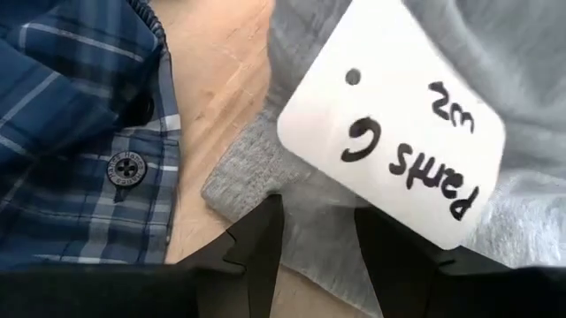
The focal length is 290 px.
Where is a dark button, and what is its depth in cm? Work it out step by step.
Pixel: (126, 168)
Edge pixels: (108, 169), (145, 169)
Apparent size = 145 - 108 = 37 px
True size ~ 1.3 cm
Depth = focal length * true size / apparent size = 290 * 1.3 / 37 = 10.2 cm
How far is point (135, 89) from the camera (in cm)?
11.5
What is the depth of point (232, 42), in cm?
15.2
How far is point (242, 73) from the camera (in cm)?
14.2
